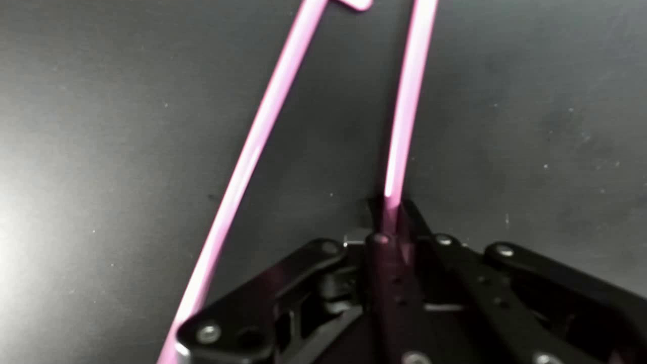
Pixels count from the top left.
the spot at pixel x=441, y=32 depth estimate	14.2 cm
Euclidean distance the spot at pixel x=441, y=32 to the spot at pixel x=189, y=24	9.7 cm
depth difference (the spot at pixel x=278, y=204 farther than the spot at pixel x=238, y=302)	7.8 cm
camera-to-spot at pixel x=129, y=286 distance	19.5 cm
